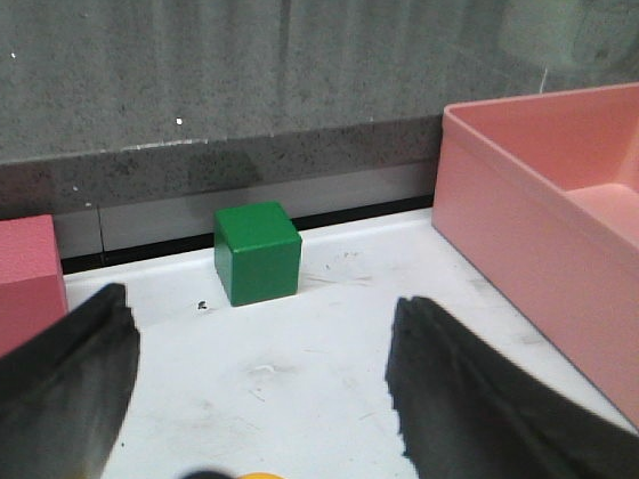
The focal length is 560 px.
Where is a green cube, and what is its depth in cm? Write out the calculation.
Position in the image: (257, 237)
Edges: (250, 204), (265, 299)
Apparent span = √((265 - 250)² + (299 - 204)²) = 96 px
Real span ≈ 6.7 cm
Depth = focal length × real span / apparent span = 560 × 6.7 / 96 = 39.1 cm
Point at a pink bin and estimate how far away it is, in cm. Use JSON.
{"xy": [536, 202], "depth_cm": 35.0}
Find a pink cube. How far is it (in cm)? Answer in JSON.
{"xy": [1, 291], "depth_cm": 30.2}
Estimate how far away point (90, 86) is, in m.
0.439
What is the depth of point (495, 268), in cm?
39.9
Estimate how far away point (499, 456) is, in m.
0.075
